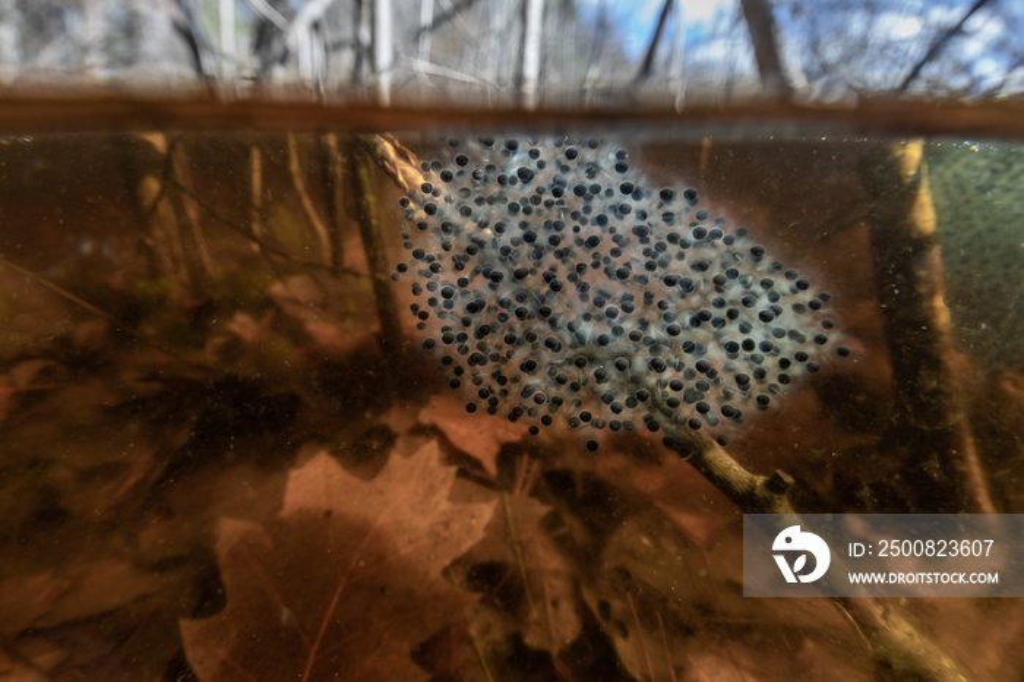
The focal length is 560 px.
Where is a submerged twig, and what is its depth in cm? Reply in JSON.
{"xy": [919, 334], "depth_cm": 19.6}
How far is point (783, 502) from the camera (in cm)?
20.3
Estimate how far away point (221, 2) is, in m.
0.181
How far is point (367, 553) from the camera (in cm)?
21.3
